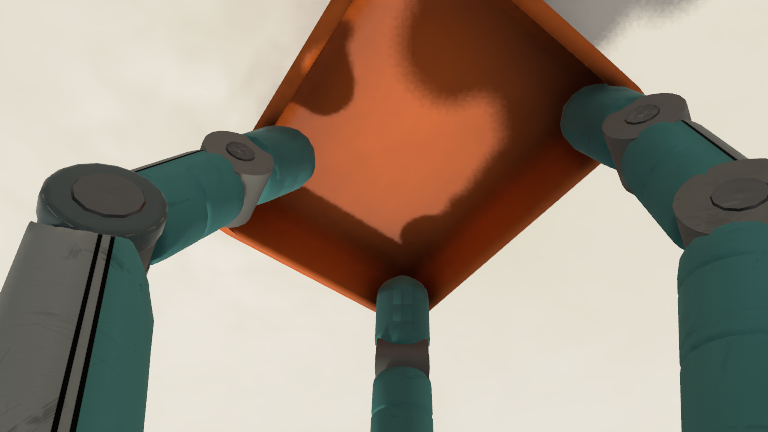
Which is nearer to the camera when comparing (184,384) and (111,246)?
(111,246)

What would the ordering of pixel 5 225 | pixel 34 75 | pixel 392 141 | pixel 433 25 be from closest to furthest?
1. pixel 433 25
2. pixel 392 141
3. pixel 34 75
4. pixel 5 225

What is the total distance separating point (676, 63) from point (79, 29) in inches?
10.64

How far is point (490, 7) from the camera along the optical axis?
15.6cm

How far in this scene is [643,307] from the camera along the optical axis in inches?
11.57

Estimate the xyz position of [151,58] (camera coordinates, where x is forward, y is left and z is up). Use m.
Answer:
(0.217, 0.108, 0.073)

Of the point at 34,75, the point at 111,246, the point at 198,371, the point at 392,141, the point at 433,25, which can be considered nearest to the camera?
the point at 111,246

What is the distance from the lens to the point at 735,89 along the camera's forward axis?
217mm

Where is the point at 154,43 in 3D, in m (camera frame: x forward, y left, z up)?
(0.214, 0.105, 0.079)

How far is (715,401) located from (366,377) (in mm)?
298

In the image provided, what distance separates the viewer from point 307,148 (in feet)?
0.492

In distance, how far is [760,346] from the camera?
63 mm

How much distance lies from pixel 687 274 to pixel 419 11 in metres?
0.117

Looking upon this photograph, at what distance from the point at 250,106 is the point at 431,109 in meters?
0.099

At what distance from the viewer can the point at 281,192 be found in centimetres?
14.5

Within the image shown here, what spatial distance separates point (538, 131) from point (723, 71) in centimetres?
10.5

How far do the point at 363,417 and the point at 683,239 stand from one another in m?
0.325

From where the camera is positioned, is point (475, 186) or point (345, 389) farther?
point (345, 389)

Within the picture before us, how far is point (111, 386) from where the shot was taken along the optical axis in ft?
0.218

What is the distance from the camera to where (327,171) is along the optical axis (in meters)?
0.196

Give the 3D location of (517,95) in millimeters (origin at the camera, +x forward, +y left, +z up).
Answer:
(173, -49, 45)

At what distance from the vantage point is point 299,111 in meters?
0.181

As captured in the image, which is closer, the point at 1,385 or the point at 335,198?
the point at 1,385
